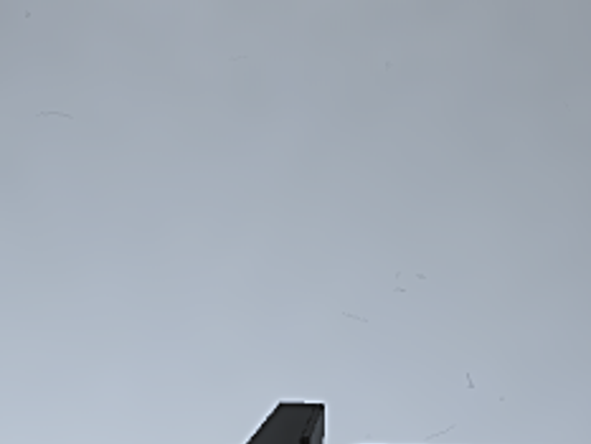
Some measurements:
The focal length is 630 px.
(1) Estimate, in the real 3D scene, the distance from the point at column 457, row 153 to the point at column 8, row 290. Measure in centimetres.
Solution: Approx. 23.6 cm.
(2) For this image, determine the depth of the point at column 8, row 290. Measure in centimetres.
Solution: Approx. 35.3 cm.
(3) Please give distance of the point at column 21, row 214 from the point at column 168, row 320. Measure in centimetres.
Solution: Approx. 9.4 cm.
